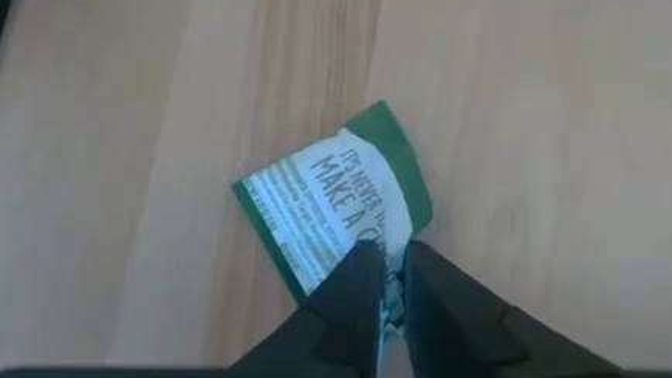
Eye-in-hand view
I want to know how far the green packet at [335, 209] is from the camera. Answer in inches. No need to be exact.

Roughly 4in from the viewpoint.

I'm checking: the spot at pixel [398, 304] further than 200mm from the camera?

no

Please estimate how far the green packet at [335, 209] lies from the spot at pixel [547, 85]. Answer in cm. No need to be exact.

It comes to 5cm.

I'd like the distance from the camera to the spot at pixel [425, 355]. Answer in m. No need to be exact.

Maybe 0.09m.

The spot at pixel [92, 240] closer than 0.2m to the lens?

yes

